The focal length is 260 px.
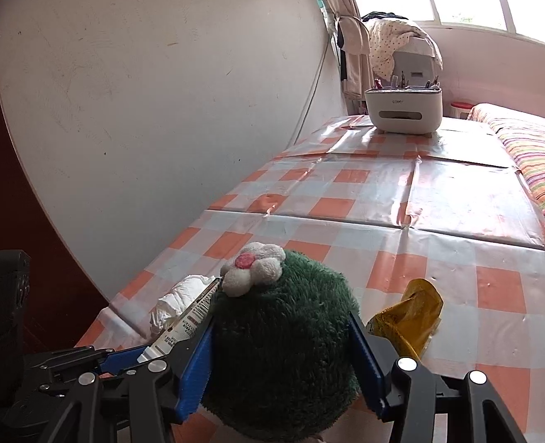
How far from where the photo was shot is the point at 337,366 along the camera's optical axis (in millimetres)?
92

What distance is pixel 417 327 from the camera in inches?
5.76

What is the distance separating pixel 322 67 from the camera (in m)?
1.15

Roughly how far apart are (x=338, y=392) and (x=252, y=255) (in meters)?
0.07

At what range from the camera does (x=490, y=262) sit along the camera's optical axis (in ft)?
0.63

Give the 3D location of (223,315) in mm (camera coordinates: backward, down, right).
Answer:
(-105, 40, -22)

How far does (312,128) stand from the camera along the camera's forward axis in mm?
1114

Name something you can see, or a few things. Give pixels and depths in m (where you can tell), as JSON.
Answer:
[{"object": "bottle", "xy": [187, 326]}, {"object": "crumpled yellow wrapper", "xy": [409, 321], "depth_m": 0.145}, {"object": "wall", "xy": [158, 93], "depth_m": 0.531}, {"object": "white flower", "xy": [267, 269], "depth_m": 0.107}]

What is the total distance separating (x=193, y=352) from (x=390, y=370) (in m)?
0.07

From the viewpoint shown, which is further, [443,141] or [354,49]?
[354,49]

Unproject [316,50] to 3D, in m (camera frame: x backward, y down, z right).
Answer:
(-1.088, -0.887, 0.213)

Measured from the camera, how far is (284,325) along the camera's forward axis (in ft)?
0.31

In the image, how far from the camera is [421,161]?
16.46 inches

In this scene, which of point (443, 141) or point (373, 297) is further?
point (443, 141)

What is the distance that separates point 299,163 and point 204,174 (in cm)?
28.5

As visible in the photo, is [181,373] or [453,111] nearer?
[181,373]

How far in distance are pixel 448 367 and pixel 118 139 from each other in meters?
0.66

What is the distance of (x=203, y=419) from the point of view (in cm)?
15.0
